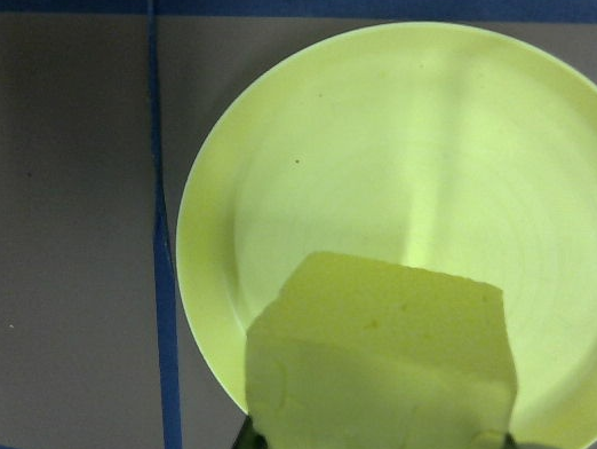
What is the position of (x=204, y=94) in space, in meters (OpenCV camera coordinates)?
(-0.043, -0.059, 0.245)

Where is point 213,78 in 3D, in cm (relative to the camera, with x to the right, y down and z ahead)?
(-3.8, -6.6, 24.2)

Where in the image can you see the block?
(382, 386)

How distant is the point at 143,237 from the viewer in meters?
0.272

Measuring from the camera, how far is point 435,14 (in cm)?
21.1

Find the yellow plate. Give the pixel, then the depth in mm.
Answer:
[427, 226], 228 mm

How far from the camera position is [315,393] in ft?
0.425

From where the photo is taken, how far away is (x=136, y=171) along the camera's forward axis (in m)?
0.264

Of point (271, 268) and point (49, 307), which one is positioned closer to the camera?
point (271, 268)

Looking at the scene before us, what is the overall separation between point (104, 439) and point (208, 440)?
67 mm

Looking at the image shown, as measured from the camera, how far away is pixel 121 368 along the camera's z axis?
0.298 m

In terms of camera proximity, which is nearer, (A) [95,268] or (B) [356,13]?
(B) [356,13]

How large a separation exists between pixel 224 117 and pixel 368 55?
0.067 meters

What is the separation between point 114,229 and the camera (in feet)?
0.905

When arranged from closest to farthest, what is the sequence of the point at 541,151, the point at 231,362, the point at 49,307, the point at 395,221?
the point at 541,151
the point at 395,221
the point at 231,362
the point at 49,307

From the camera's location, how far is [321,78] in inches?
8.72

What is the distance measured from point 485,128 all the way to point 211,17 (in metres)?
0.128

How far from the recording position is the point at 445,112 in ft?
0.699

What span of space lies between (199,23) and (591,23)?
0.532 feet
